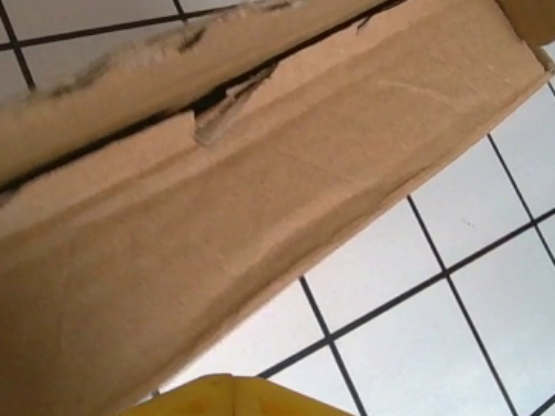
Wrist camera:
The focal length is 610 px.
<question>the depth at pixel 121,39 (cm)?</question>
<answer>Maybe 32.2 centimeters.</answer>
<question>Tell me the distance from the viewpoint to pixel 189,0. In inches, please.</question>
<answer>I'd estimate 13.9 inches.</answer>
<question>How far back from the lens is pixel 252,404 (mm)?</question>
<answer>Roughly 82 millimeters.</answer>
